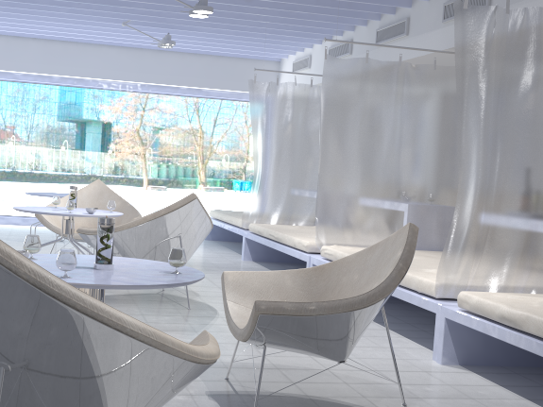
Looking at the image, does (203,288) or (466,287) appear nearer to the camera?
(466,287)

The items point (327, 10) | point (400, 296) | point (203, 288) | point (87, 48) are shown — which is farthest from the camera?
point (87, 48)

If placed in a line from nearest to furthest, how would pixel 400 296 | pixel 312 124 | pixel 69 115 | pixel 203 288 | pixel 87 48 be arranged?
pixel 400 296, pixel 203 288, pixel 312 124, pixel 87 48, pixel 69 115

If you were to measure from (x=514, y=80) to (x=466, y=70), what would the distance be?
0.26 metres

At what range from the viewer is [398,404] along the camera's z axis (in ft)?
11.5

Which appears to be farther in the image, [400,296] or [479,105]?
[400,296]

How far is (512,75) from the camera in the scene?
4.45m

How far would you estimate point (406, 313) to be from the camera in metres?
5.99

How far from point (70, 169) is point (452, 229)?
358 inches

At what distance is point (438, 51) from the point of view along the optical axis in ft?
22.0

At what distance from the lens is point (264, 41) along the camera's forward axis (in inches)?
394

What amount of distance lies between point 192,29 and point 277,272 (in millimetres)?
6142

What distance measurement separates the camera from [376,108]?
6638 millimetres

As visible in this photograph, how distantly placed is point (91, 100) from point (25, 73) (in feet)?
6.35

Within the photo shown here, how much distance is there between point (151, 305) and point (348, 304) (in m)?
2.70

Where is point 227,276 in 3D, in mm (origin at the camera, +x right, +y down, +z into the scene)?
(-199, 324, 3729)

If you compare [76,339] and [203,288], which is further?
[203,288]

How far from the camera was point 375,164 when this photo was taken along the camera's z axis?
261 inches

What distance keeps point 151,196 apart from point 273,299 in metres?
9.48

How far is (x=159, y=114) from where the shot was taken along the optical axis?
12927mm

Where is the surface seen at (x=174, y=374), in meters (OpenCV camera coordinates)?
(-0.22, 0.39, 1.91)

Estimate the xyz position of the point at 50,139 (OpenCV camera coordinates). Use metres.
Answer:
(-3.35, -0.97, 12.51)

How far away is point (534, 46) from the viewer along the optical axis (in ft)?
14.5
